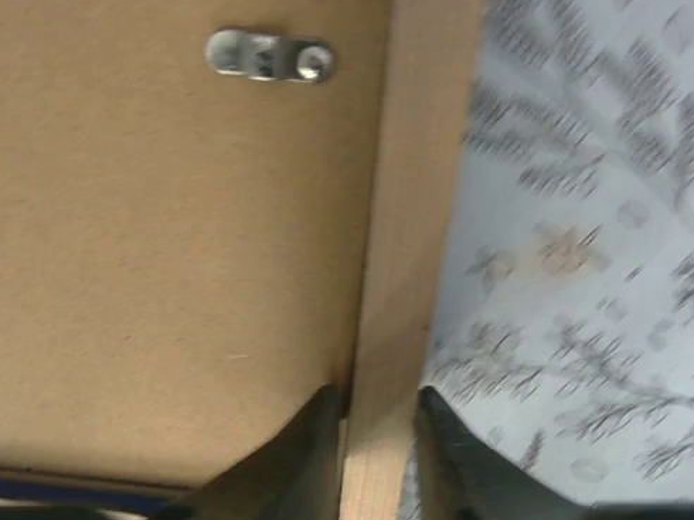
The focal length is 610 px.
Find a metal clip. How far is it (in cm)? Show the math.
Location: (261, 57)
Edge pixels: (205, 49), (333, 65)
Size in the image = sqrt((333 - 205)**2 + (65 - 49)**2) = 129 px
Real size ~ 2.5 cm
Depth = focal length * real size / size in the image = 610 * 2.5 / 129 = 11.8 cm
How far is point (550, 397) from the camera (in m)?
0.159
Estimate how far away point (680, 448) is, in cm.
16.6
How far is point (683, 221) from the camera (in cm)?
13.5
